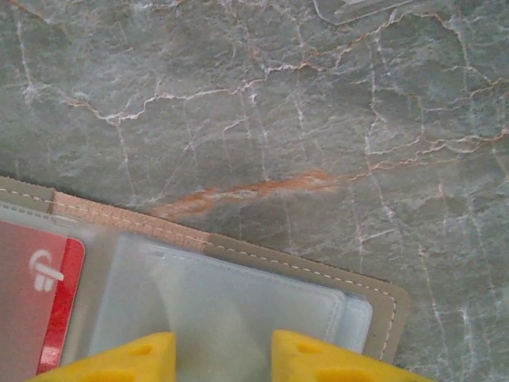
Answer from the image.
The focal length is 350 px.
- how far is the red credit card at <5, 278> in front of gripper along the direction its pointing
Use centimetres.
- About 0.8 centimeters.
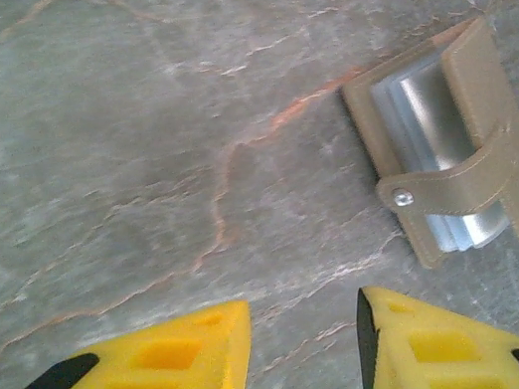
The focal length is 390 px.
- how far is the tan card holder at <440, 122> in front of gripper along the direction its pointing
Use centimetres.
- About 10.4 centimeters.
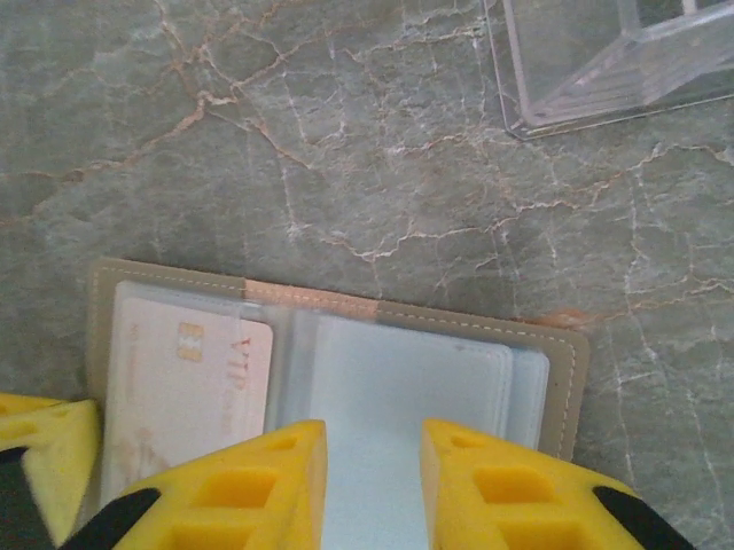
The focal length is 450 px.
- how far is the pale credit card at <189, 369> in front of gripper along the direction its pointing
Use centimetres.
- About 4.4 centimeters.
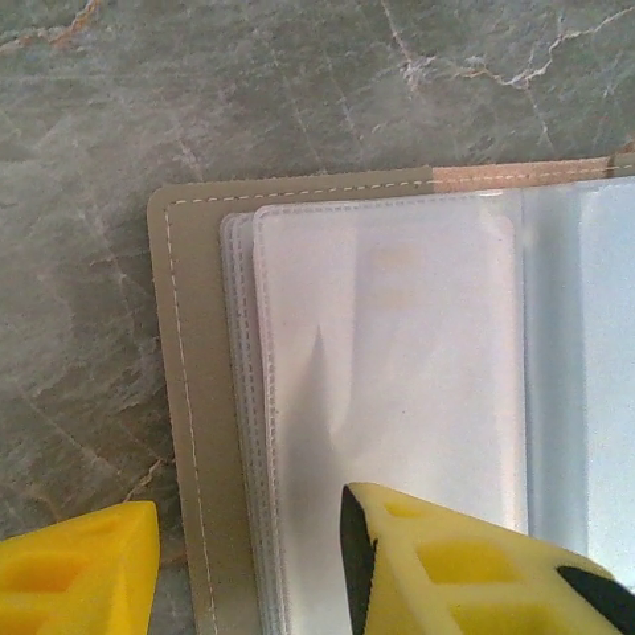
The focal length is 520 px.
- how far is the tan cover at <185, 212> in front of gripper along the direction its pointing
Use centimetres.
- About 2.9 centimeters.
